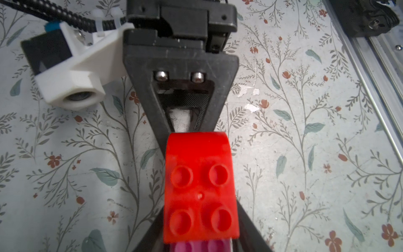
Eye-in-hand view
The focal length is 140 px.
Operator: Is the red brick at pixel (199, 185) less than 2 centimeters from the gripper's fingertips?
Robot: no
